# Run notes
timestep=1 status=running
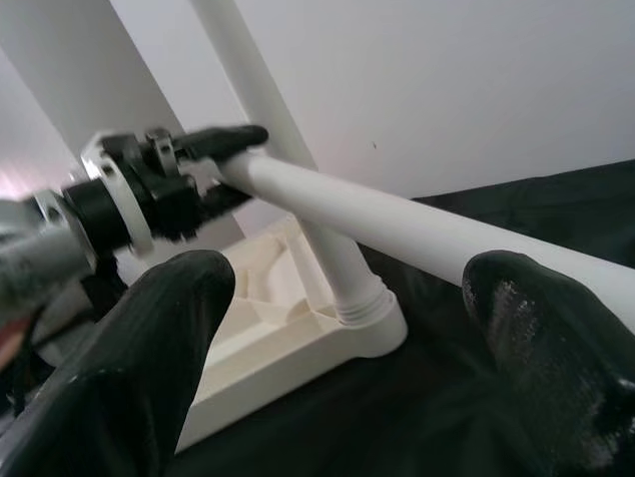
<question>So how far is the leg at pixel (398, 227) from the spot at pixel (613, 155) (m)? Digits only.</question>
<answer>0.336</answer>
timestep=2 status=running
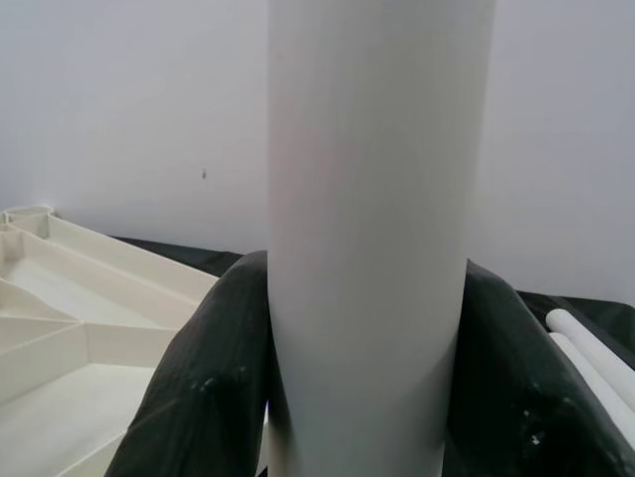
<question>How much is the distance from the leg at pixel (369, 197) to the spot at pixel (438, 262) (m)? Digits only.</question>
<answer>0.015</answer>
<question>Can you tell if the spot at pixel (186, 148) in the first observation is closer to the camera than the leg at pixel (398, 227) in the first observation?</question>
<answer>no</answer>
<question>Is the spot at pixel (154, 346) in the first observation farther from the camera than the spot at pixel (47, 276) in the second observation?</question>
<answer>no</answer>
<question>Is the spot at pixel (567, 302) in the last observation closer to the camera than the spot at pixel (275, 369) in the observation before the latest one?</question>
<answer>no</answer>
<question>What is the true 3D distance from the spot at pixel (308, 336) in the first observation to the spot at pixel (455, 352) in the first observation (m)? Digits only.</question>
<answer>0.120</answer>
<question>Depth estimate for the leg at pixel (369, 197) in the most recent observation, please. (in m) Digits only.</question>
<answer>0.058</answer>
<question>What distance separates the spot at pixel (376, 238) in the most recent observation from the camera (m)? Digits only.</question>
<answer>0.059</answer>
